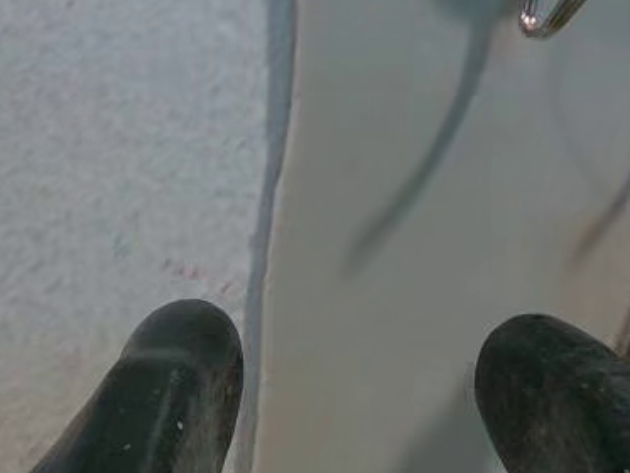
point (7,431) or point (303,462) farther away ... Point (303,462)
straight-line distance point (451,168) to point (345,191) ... 2.8 centimeters
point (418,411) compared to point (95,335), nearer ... Point (95,335)
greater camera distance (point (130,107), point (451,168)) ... Point (451,168)
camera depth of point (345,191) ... 15.6 centimeters
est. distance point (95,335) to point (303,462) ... 6.3 centimeters
